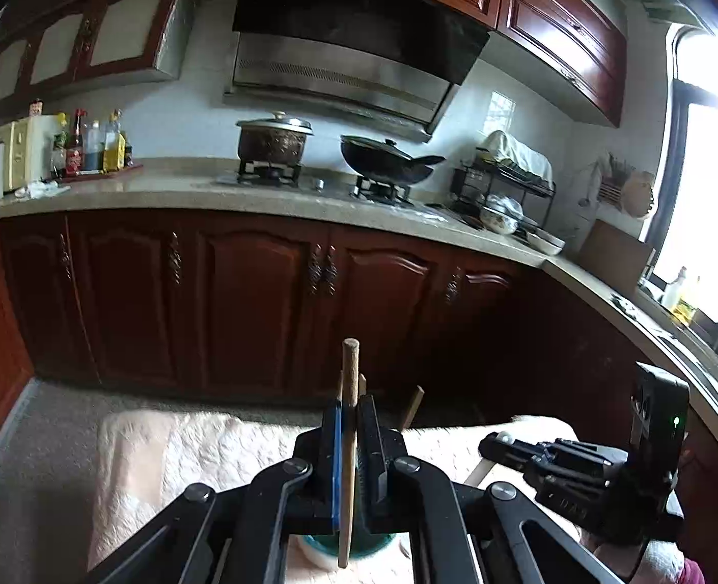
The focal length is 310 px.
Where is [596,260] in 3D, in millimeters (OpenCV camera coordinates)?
(1190, -195, 1238)

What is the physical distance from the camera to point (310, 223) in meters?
0.814

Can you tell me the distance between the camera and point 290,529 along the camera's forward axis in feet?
0.195

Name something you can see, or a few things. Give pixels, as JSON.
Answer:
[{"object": "wooden chopstick", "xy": [349, 433]}]

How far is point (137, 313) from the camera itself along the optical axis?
0.797 m

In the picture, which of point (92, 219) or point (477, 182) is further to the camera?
point (477, 182)

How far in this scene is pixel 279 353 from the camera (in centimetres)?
98.6

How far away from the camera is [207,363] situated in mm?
939

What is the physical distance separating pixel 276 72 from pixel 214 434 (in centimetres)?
122.0

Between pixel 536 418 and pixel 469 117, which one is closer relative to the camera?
pixel 536 418

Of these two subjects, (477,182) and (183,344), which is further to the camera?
(477,182)

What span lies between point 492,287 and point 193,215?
3.216 feet

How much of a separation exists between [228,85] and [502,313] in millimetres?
1397

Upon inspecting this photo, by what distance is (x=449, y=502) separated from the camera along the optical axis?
0.191 ft

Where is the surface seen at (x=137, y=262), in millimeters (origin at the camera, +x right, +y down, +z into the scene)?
(-627, -102, 730)

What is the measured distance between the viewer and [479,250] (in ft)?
3.101

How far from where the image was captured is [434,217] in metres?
0.974

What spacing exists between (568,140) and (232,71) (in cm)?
180.1
